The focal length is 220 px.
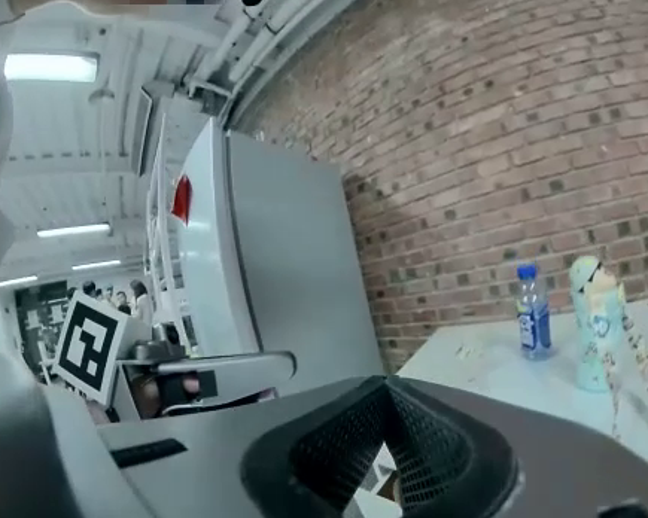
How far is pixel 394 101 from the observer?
0.797 m

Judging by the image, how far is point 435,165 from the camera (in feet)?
2.321

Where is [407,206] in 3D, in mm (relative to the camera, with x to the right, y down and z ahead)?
(310, -205, 806)

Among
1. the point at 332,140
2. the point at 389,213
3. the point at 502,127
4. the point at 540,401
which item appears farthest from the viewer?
the point at 332,140

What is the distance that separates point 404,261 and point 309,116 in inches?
37.69

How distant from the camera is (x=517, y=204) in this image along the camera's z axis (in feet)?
1.710

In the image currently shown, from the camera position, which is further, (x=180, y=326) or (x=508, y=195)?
(x=180, y=326)

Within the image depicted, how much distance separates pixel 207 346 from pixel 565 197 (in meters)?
1.258

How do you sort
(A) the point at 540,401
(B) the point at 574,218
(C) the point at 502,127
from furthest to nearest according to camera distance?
(C) the point at 502,127 → (B) the point at 574,218 → (A) the point at 540,401

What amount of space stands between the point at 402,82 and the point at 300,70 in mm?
801

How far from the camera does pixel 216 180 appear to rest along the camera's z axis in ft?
1.894

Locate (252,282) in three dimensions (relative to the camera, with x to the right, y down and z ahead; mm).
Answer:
(-188, 59, 603)

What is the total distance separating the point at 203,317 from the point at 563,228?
3.854 ft

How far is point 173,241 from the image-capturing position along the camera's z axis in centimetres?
119.5

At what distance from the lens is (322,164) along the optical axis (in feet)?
2.894

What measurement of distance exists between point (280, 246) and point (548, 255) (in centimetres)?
81.9

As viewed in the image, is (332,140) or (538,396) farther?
(332,140)

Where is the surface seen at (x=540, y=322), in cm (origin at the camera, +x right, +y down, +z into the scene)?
(42.0, 12.8, 30.8)

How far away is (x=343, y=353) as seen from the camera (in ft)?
2.497

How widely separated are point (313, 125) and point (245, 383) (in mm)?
1275

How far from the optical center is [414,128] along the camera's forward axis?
2.454 feet

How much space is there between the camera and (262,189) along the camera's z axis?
0.679m

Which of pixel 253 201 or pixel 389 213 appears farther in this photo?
pixel 389 213
